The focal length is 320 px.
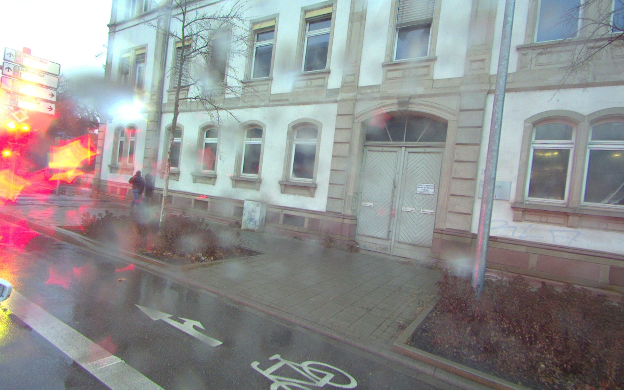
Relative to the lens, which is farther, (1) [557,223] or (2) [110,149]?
(2) [110,149]

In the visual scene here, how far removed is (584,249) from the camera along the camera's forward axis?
6915 mm

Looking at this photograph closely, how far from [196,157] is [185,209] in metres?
2.22

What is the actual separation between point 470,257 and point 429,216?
1.57 metres

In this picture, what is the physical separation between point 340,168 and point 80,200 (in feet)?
42.1

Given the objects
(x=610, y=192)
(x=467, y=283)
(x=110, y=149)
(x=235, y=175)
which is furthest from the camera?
(x=110, y=149)

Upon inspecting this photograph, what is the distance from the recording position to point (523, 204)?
744 centimetres

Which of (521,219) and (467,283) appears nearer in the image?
(467,283)

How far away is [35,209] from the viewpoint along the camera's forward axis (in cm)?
1141

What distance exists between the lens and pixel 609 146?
6933 mm

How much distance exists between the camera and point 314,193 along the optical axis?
34.6 feet

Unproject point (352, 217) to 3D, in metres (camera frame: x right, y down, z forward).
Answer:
(1.21, 0.42, 9.90)

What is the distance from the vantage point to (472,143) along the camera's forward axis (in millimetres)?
8103

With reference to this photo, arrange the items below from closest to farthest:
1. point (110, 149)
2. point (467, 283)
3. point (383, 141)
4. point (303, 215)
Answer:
1. point (467, 283)
2. point (383, 141)
3. point (303, 215)
4. point (110, 149)

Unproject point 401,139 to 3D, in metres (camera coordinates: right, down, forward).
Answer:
(2.64, -1.84, 9.60)

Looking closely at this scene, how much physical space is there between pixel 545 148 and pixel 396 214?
392 cm

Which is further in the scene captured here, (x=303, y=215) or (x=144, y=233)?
(x=303, y=215)

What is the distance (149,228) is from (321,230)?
16.7 ft

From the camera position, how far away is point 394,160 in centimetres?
971

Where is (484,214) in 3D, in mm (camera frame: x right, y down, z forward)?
(4251, 242, 7980)

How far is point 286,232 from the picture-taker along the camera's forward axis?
36.0 feet

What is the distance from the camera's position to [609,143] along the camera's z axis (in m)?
6.95

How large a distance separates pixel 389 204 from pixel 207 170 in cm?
797
